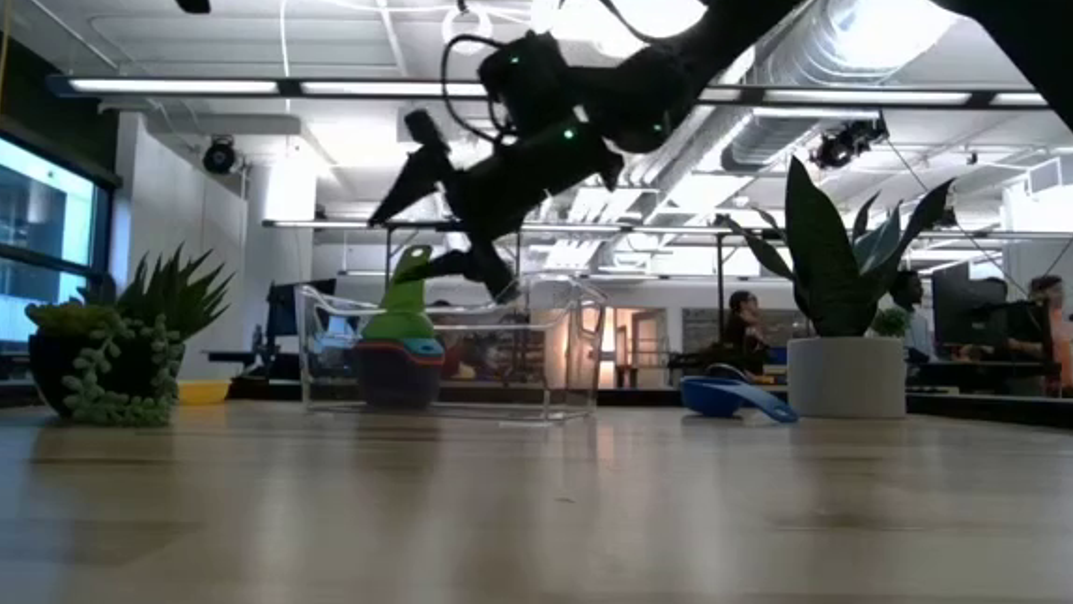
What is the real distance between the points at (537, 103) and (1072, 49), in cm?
35.9
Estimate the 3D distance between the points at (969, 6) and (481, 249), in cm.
40.5
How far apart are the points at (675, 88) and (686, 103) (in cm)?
2.9
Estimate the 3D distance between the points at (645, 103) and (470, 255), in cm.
18.6
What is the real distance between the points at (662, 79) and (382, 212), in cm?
26.1
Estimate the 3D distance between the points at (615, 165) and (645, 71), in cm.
7.4
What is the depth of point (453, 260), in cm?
52.1
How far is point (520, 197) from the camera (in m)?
0.51
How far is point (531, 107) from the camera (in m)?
0.52
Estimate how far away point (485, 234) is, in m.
0.54
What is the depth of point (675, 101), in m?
0.47
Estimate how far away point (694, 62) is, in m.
0.48
